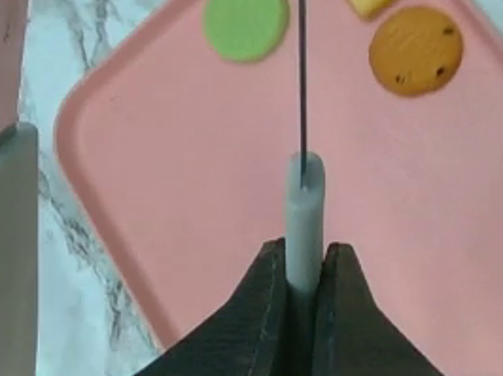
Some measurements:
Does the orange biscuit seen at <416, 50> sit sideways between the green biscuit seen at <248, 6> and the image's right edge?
yes

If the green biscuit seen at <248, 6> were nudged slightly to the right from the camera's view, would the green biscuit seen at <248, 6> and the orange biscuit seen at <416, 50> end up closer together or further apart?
closer together

